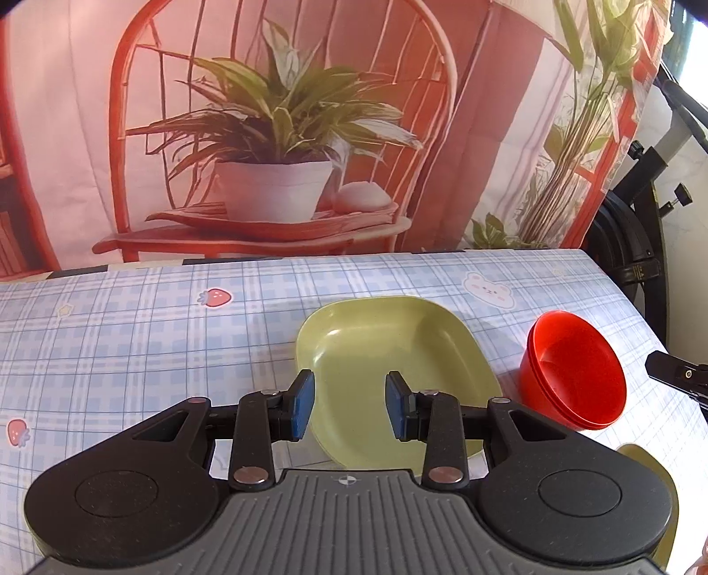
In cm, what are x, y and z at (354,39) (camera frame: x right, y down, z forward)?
(0.3, -25.3, 25.7)

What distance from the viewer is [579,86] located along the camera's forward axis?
344 millimetres

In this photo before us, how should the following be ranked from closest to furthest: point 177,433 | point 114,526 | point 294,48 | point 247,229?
point 114,526, point 177,433, point 294,48, point 247,229

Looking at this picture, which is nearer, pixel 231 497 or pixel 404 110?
pixel 231 497

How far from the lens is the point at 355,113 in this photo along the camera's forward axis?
0.325 metres

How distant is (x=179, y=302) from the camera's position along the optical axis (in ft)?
0.840

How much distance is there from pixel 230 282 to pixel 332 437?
0.164m

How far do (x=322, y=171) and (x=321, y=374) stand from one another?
0.794ft

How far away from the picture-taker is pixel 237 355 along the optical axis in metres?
0.233

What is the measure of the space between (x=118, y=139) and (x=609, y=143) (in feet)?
2.556

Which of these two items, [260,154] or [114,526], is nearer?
[114,526]

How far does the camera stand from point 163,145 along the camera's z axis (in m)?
0.278

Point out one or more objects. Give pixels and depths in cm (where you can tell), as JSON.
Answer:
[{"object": "exercise bike", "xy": [637, 229]}, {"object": "green square plate", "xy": [390, 363], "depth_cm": 25.6}, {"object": "table", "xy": [132, 354], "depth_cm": 21.1}]

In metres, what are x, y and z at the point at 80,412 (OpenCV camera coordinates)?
(-0.191, 0.083, 0.164)

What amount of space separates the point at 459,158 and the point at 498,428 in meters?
0.422

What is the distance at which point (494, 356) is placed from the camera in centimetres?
27.7

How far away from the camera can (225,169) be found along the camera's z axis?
1.066ft

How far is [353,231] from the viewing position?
1.488 ft
